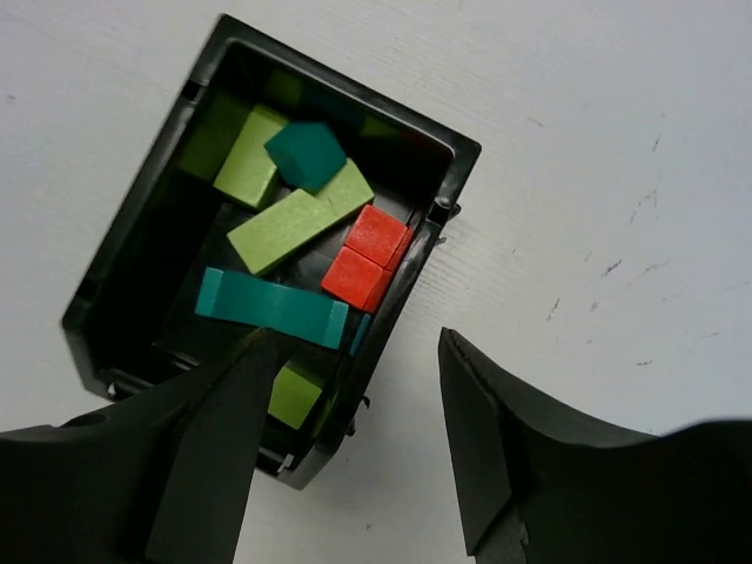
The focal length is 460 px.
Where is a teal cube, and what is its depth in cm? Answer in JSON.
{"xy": [307, 153], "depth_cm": 22.1}
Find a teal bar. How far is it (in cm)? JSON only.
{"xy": [230, 296], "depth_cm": 23.9}
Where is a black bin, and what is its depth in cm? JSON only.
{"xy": [134, 331], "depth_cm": 22.3}
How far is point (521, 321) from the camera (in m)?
0.27
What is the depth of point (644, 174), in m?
0.28
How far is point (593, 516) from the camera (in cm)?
5.3
